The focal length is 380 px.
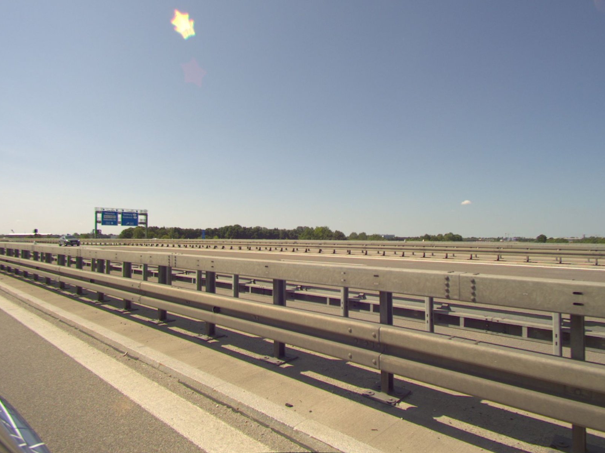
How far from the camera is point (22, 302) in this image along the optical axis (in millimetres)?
8089

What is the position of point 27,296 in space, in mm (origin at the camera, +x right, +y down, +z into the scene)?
(-6199, 1540, 8547)

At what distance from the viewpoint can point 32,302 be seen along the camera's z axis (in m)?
7.75

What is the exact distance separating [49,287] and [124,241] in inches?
1982

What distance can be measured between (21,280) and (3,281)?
1.57 ft

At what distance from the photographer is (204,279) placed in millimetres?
8190

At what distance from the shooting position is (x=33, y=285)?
412 inches

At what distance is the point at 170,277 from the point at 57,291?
9.06 feet

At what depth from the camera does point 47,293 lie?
29.3ft

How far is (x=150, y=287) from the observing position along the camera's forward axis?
12.4m

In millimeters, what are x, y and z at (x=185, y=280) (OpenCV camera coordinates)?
(-2822, 1275, 9169)

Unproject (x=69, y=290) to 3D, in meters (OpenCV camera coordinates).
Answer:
(-5.77, 1.54, 9.41)

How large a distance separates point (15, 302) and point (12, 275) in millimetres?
5990

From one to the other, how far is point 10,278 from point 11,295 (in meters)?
4.20

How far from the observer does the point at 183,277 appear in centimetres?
881

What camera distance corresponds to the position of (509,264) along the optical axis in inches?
696

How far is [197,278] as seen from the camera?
8372 mm
